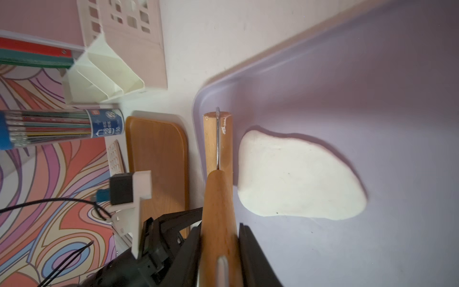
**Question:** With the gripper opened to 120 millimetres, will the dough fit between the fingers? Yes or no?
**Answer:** Yes.

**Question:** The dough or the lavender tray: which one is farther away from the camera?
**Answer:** The dough.

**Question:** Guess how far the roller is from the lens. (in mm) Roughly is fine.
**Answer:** 158 millimetres.

